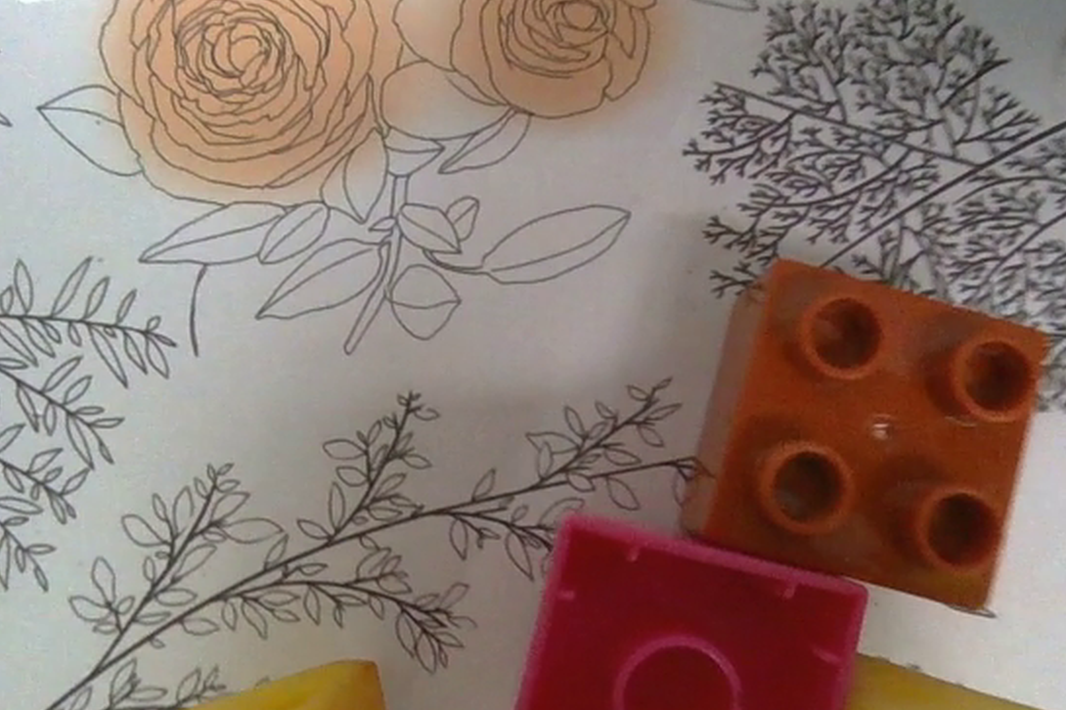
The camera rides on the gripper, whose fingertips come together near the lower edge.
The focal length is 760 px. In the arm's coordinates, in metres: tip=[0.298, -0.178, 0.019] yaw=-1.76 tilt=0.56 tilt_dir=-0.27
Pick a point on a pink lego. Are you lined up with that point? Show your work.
Pink lego: at (683, 687)
Going straight down, the gripper lands at: (590, 694)
Gap right in the image ≈ 0.008 m
Gap up in the image ≈ 0.005 m
Image right, in the arm's axes = (cos(yaw), sin(yaw)) = (cos(-1.76), sin(-1.76)) = (-0.188, -0.982)
Image up, in the arm's axes = (-sin(yaw), cos(yaw)) = (0.982, -0.188)
Move = gap right × image right + gap up × image up = 0.008 × (-0.188, -0.982) + 0.005 × (0.982, -0.188) = (0.003, -0.009) m
New position = tip + move = (0.298, -0.178) + (0.003, -0.009) = (0.301, -0.187) m
Length of the move = √(0.003² + (-0.009)²) = 0.009 m
Lined up (within 0.02 m)? 0.009 < 0.02, so yes
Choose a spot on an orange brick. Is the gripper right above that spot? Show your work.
Orange brick: at (871, 405)
Going straight down, the gripper lands at: (590, 694)
Gap right in the image ≈ 0.029 m
Gap up in the image ≈ 0.033 m
Image right, in the arm's axes = (cos(yaw), sin(yaw)) = (cos(-1.76), sin(-1.76)) = (-0.188, -0.982)
Image up, in the arm's axes = (-sin(yaw), cos(yaw)) = (0.982, -0.188)
Move = gap right × image right + gap up × image up = 0.029 × (-0.188, -0.982) + 0.033 × (0.982, -0.188) = (0.027, -0.035) m
New position = tip + move = (0.298, -0.178) + (0.027, -0.035) = (0.325, -0.213) m
Length of the move = √(0.027² + (-0.035)²) = 0.044 m
Lined up (within 0.02 m)? 0.044 ≥ 0.02, so no
